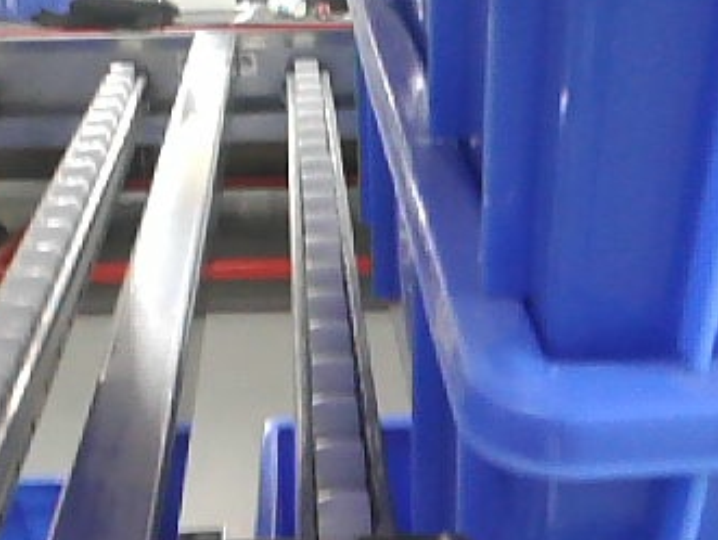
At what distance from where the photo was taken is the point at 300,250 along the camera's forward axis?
694mm

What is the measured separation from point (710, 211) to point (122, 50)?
900 mm

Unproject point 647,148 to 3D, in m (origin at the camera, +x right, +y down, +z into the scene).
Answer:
(0.056, -0.023, 0.212)

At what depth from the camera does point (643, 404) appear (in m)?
0.20

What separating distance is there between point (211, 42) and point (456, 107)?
74.0 cm

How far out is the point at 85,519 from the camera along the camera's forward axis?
14.85 inches

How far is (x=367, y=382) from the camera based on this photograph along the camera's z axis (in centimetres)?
53.4

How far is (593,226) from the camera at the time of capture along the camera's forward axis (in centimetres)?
21.6

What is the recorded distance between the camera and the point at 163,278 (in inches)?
23.19

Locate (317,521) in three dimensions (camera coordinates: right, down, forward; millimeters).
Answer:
(-16, 101, 424)

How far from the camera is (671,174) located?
8.45 inches

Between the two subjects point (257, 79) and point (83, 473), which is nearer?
point (83, 473)

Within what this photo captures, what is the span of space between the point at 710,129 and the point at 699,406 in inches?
2.09

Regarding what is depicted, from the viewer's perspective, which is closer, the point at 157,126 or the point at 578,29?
the point at 578,29

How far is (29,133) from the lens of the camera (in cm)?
106.2

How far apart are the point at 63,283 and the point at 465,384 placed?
0.48m

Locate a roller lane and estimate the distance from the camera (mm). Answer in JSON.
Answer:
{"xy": [324, 313], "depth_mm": 608}
